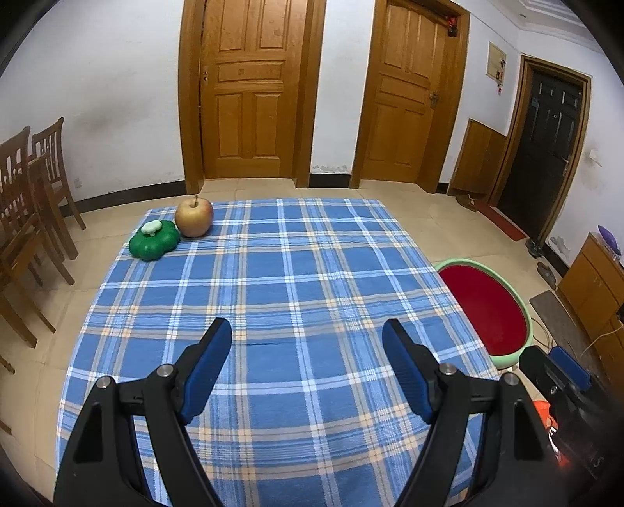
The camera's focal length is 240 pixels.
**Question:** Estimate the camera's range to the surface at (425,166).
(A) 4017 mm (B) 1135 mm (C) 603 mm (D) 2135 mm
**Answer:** (D) 2135 mm

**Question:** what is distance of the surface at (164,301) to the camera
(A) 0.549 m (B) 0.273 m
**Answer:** (B) 0.273 m

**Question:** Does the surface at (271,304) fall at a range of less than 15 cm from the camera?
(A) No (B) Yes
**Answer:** (A) No

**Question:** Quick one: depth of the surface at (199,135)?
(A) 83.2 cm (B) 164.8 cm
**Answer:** (B) 164.8 cm

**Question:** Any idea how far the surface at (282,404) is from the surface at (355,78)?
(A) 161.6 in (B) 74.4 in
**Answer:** (B) 74.4 in

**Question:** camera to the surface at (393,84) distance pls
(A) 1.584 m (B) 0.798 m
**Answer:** (A) 1.584 m

